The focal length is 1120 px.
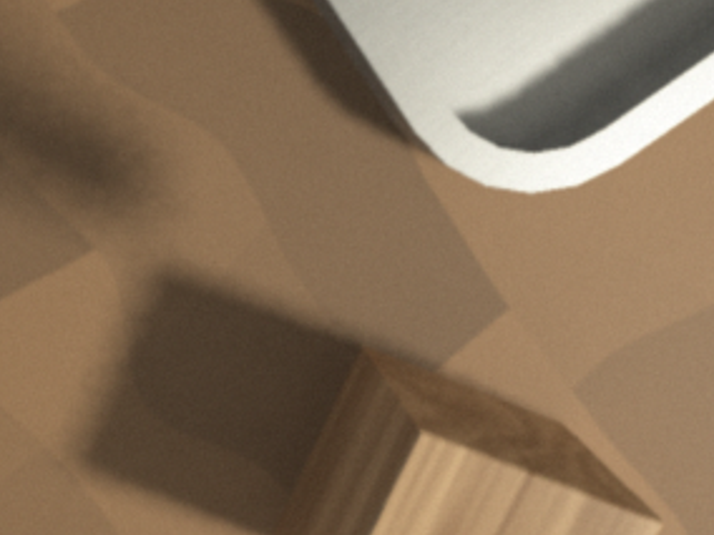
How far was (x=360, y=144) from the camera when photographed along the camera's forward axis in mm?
180

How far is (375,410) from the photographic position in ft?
0.555

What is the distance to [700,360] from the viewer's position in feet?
0.657

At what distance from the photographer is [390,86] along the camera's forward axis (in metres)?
0.164

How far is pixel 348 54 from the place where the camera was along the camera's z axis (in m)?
0.176
